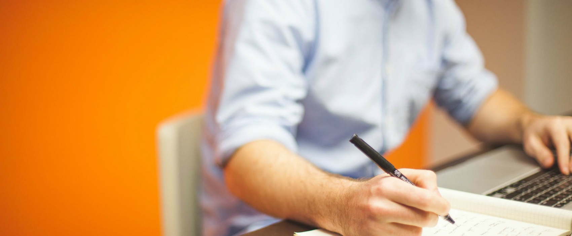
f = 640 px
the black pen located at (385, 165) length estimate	13 cm.
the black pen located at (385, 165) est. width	1 cm.
